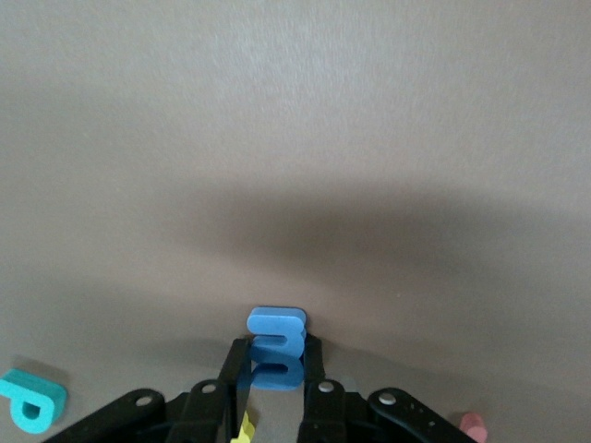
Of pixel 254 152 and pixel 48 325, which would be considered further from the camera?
pixel 48 325

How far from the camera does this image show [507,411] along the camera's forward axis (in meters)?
0.16

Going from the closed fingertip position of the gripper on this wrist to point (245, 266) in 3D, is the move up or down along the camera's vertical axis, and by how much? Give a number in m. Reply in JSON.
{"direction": "up", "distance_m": 0.045}

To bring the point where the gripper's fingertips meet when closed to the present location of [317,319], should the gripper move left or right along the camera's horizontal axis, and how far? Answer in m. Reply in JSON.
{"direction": "right", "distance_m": 0.019}

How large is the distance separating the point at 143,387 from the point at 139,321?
36 mm

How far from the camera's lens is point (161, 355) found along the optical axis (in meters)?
0.17

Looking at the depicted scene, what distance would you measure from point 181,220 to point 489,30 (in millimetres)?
139

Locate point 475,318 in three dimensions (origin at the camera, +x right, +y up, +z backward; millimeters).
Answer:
(75, -40, -151)

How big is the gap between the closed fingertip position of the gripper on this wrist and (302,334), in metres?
0.02

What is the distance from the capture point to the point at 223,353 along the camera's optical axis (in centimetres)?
16.7

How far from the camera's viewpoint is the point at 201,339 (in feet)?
0.54

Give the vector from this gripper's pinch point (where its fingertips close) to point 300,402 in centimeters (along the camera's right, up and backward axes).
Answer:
(1.1, -2.2, -0.5)

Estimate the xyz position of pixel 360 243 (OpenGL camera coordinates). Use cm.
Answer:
(2.6, -0.7, -14.9)

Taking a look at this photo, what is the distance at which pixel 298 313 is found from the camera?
6.08 inches

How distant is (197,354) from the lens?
16.8 cm

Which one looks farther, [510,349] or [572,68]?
[510,349]

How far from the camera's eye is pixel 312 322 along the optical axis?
0.521ft

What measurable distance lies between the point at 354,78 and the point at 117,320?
0.492 ft

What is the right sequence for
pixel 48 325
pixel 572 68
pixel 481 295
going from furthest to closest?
pixel 48 325, pixel 481 295, pixel 572 68

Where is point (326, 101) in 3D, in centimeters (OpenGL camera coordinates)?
(1.1, 4.8, -13.7)

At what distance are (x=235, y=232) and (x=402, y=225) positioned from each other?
69mm

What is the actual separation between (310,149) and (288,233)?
0.116 feet

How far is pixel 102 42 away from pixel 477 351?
20.1 centimetres

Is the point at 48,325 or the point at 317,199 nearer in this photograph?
the point at 317,199

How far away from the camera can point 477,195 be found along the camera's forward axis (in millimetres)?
139

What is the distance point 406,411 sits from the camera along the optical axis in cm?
10.3

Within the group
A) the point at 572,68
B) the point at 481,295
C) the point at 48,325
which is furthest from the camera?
the point at 48,325
